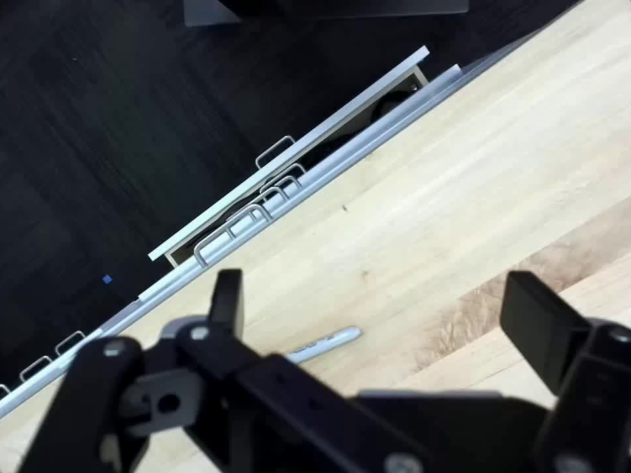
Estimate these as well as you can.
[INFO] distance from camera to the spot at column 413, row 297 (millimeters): 448
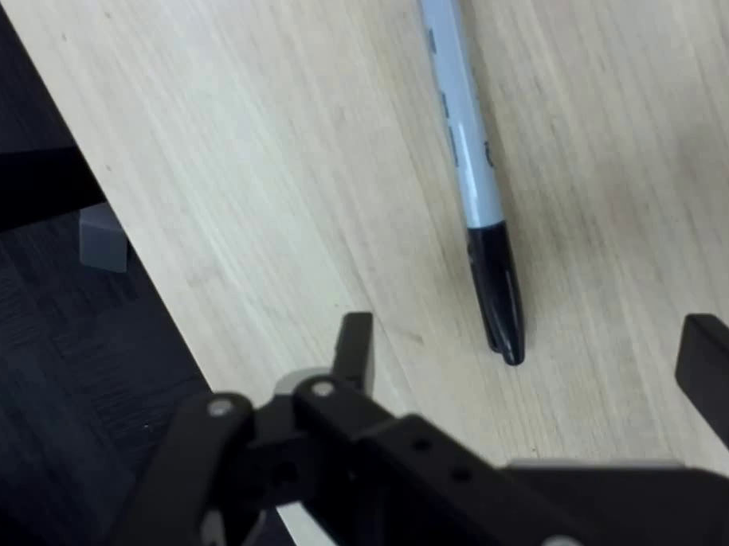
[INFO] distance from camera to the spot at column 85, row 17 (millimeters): 190
